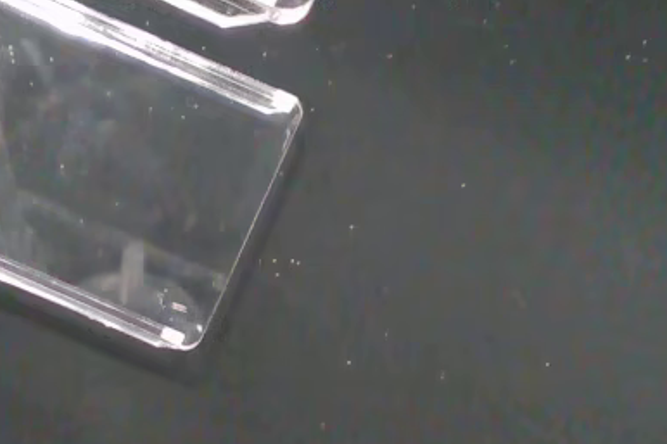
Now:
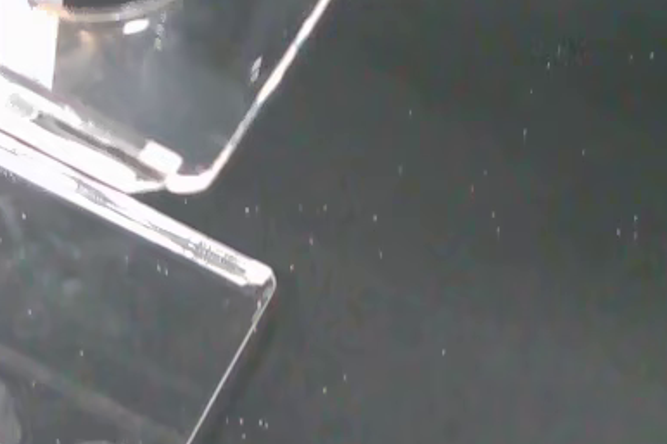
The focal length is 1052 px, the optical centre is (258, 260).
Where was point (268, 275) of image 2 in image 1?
[294, 103]
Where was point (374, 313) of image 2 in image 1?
[398, 144]
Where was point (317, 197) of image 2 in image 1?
[337, 31]
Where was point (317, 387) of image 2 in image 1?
[346, 217]
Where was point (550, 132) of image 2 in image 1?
out of view
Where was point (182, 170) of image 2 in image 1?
[280, 3]
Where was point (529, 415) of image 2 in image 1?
[548, 235]
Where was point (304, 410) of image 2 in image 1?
[336, 239]
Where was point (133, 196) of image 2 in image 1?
[157, 35]
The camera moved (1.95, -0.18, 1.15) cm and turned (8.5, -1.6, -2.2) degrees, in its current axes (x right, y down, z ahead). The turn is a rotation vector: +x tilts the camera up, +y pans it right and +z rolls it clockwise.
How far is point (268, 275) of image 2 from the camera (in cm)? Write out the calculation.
Match in image 1: (294, 103)
Lens distortion: small
Without the rotation = (294, 103) rotated by (-8.5, 1.6, 2.2) degrees = (326, 262)
Disparity in x = 326 - 268 = 58 px
Pixels from centre = 326 - 258 = 68 px
Depth = (focal length * move right - pixels from centre * move ahead) / disparity = (1052 * 1.95 - 68 * 1.15) / 58 = (2051.4 - 78.2) / 58 = 1973.2 / 58 = 34.0 cm
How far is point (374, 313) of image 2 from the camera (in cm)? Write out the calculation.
Match in image 1: (398, 144)
Lens distortion: small
Without the rotation = (398, 144) rotated by (-8.5, 1.6, 2.2) degrees = (429, 306)
Disparity in x = 429 - 374 = 55 px
Pixels from centre = 429 - 258 = 171 px
Depth = (focal length * move right - pixels from centre * move ahead) / disparity = (1052 * 1.95 - 171 * 1.15) / 55 = (2051.4 - 196.65) / 55 = 1854.75 / 55 = 33.7 cm
